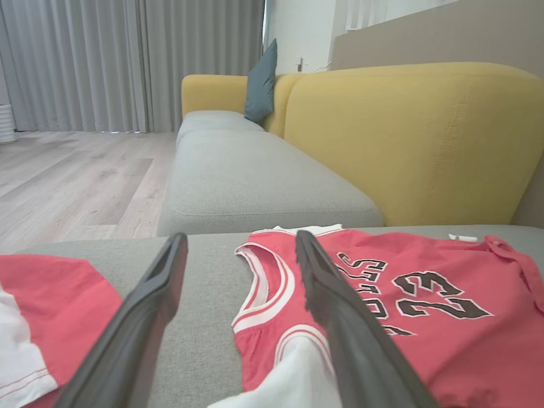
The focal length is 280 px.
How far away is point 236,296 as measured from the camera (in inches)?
12.05

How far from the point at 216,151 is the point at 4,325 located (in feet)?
2.876

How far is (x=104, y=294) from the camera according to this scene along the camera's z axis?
267mm

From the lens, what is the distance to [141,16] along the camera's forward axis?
2.980 m

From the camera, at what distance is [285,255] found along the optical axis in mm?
378

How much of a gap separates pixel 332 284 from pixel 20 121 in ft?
14.244

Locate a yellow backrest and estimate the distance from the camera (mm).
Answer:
(415, 142), 693 mm

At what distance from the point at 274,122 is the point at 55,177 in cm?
149.6

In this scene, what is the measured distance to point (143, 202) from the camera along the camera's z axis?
1431 mm

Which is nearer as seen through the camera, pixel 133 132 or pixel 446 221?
pixel 446 221

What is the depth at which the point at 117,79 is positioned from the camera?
312.2 centimetres

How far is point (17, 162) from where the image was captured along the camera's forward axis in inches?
75.57

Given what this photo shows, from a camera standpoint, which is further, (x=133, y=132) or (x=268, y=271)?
(x=133, y=132)

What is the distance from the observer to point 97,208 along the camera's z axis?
1.317 m

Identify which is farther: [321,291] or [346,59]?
[346,59]

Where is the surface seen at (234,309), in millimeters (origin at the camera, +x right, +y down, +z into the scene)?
(-39, 112, 287)

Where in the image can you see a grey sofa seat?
(245, 176)

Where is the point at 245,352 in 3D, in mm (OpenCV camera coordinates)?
(-23, 131, 236)

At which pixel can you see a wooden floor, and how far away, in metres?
(19, 187), 1.475 metres

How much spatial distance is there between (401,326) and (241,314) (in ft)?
0.510
